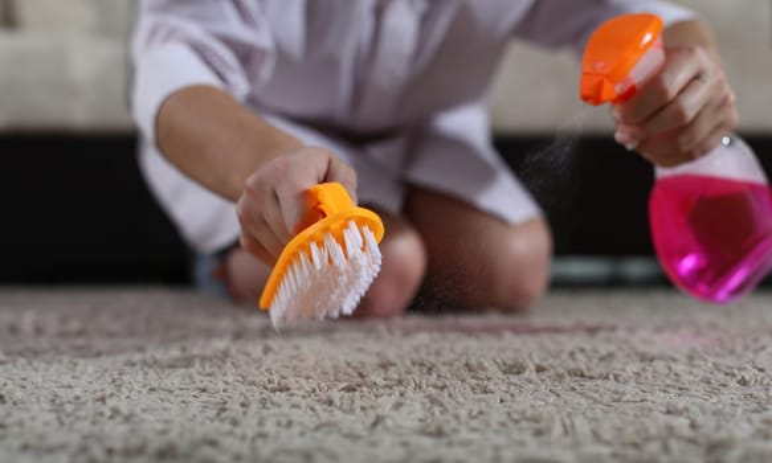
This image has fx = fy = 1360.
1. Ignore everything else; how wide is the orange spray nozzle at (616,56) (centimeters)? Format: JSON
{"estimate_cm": 4.1}
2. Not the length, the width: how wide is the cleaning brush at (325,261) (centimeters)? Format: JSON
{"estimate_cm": 6.6}
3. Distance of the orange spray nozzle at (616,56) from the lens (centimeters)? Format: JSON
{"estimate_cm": 109.0}
